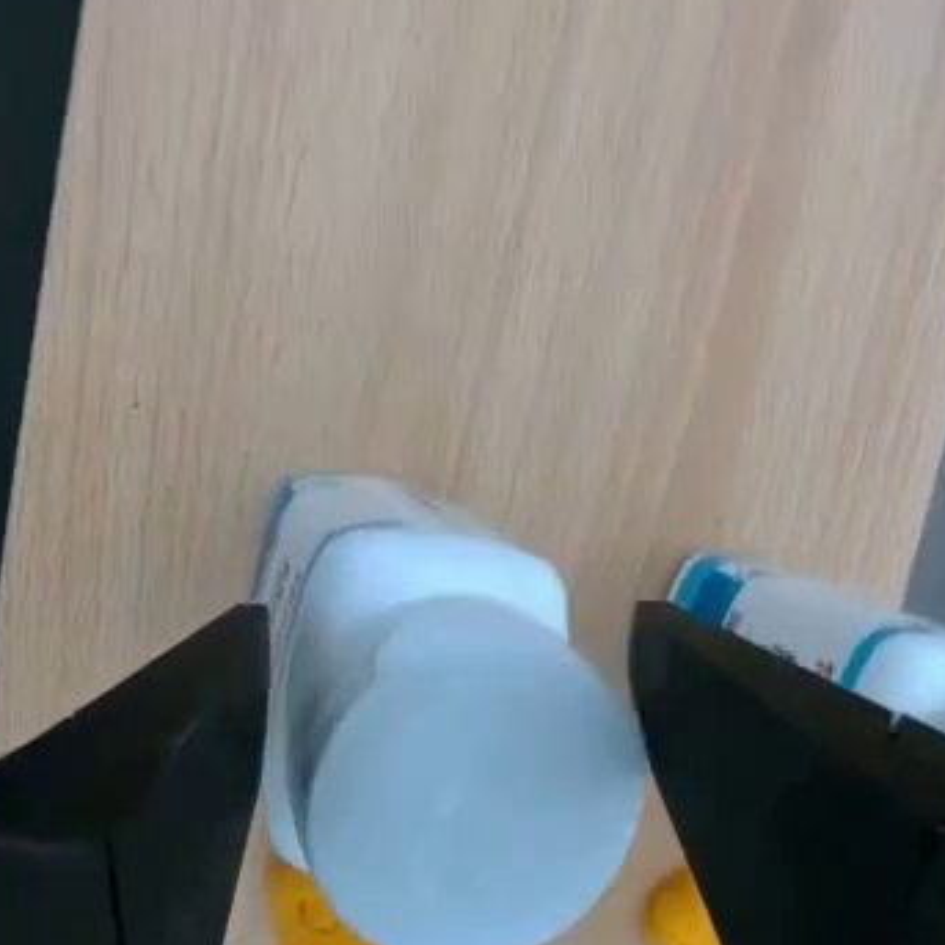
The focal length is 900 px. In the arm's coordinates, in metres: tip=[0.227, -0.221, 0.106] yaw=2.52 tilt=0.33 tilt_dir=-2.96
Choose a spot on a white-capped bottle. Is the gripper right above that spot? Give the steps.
White-capped bottle: at (455, 756)
Where the gripper would land: (448, 635)
Error right in the picture ≈ -0.008 m
Error up in the picture ≈ -0.004 m
Picture right, in the arm's axes = (cos(yaw), sin(yaw)) = (cos(2.52), sin(2.52)) = (-0.813, 0.582)
Picture up, in the arm's axes = (-sin(yaw), cos(yaw)) = (-0.582, -0.813)
Move = error right × picture right + error up × picture up = -0.008 × (-0.813, 0.582) + (-0.004) × (-0.582, -0.813) = (0.009, -0.001) m
Goal = tip + move = (0.227, -0.221) + (0.009, -0.001) = (0.236, -0.222) m
Length of the move = √(0.009² + (-0.001)²) = 0.009 m
Lined up (within 0.02 m)? 0.009 < 0.02, so yes
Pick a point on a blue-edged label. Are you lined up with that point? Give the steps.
Blue-edged label: at (800, 618)
Where the gripper would land: (448, 635)
Error right in the picture ≈ 0.074 m
Error up in the picture ≈ -0.011 m
Picture right, in the arm's axes = (cos(yaw), sin(yaw)) = (cos(2.52), sin(2.52)) = (-0.813, 0.582)
Picture up, in the arm's axes = (-sin(yaw), cos(yaw)) = (-0.582, -0.813)
Move = error right × picture right + error up × picture up = 0.074 × (-0.813, 0.582) + (-0.011) × (-0.582, -0.813) = (-0.054, 0.052) m
Goal = tip + move = (0.227, -0.221) + (-0.054, 0.052) = (0.173, -0.169) m
Length of the move = √((-0.054)² + 0.052²) = 0.075 m
Lined up (within 0.02 m)? 0.075 ≥ 0.02, so no
